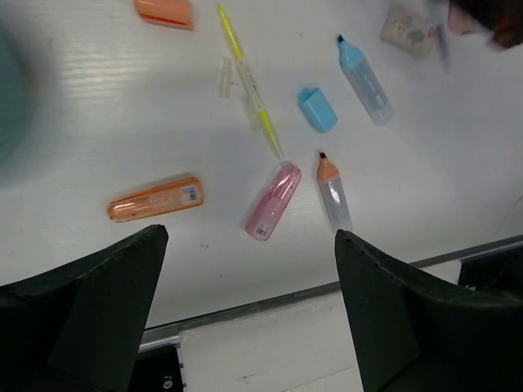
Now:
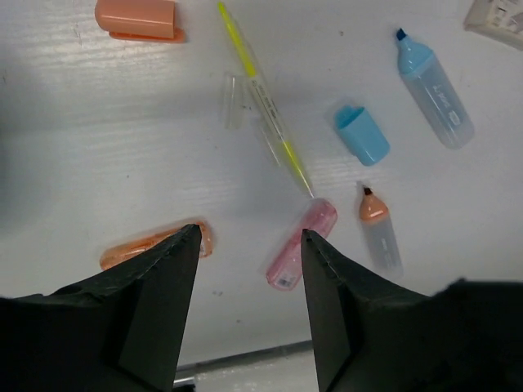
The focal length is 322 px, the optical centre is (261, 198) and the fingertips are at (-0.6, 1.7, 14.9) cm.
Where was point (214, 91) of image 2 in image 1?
[211, 69]
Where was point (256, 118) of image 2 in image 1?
[241, 92]
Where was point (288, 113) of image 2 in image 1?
[263, 90]
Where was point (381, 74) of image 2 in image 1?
[328, 66]
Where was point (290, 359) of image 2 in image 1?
[264, 315]
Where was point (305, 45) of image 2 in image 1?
[276, 40]
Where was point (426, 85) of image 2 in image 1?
[359, 75]
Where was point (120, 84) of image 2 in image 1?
[141, 57]
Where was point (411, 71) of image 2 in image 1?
[348, 63]
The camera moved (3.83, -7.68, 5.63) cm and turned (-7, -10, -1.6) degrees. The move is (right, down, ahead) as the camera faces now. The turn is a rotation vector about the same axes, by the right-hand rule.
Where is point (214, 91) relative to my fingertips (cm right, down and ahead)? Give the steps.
Match in image 1: (211, 69)
Lens distortion: small
Corrected for the turn = (211, 69) rotated by (7, 10, 1.6) degrees = (271, 22)
Parallax in y = 22 − 91 = -69 px
Pixels from centre = 22 − 198 = -176 px
Depth = (focal length × move down − pixels from centre × move ahead) / parallax = (322 × (-7.68) − (-176) × 5.63) / (-69) = (-2472.96 − (-990.88)) / (-69) = -1482.08 / (-69) = 21.5 cm
Right of the camera = (x − centre x) × depth / focal length = (214 − 261) × 21.5 / 322 = -3.1 cm
Down from the camera = (y − centre y) × depth / focal length = (91 − 198) × 21.5 / 322 = -7.1 cm
Offset = (right, down, depth) − fingertips = (-3.1, -7.1, 21.5) − (-0.6, 1.7, 14.9) = (-2.5, -8.8, 6.6) cm
Between the fingers? no
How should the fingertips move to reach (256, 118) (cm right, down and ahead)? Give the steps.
Match in image 1: (241, 92)
Lens distortion: small
Corrected for the turn = (241, 92) rotated by (7, 10, 1.6) degrees = (302, 46)
Parallax in y = 46 − 118 = -72 px
Pixels from centre = 46 − 198 = -152 px
Depth = (focal length × move down − pixels from centre × move ahead) / parallax = (322 × (-7.68) − (-152) × 5.63) / (-72) = (-2472.96 − (-855.76)) / (-72) = -1617.2 / (-72) = 22.5 cm
Right of the camera = (x − centre x) × depth / focal length = (256 − 261) × 22.5 / 322 = -0.3 cm
Down from the camera = (y − centre y) × depth / focal length = (118 − 198) × 22.5 / 322 = -5.6 cm
Offset = (right, down, depth) − fingertips = (-0.3, -5.6, 22.5) − (-0.6, 1.7, 14.9) = (0.3, -7.3, 7.6) cm
Between the fingers? no
